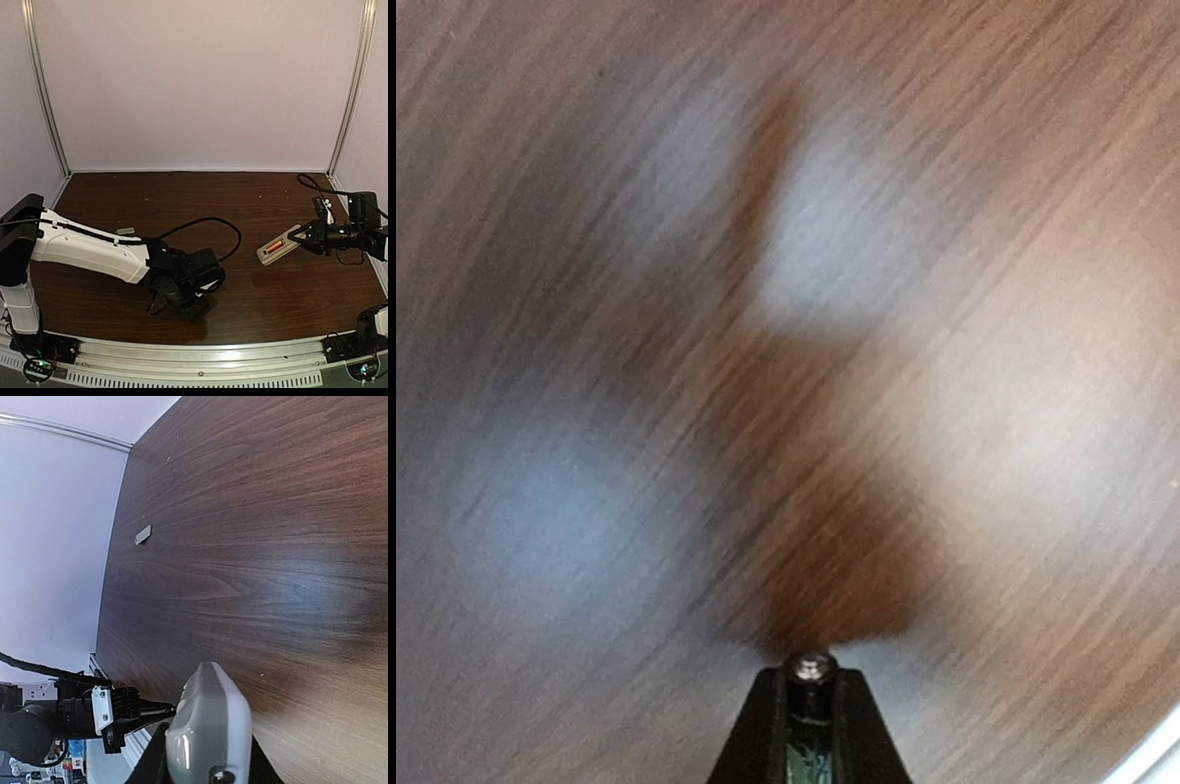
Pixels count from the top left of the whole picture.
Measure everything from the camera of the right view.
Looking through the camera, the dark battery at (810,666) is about 0.089 metres away.
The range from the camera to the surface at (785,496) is 0.099 metres.
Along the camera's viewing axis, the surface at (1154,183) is 0.089 metres out.
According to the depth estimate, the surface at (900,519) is 0.098 metres from the camera.
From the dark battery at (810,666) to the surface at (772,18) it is 0.120 metres.
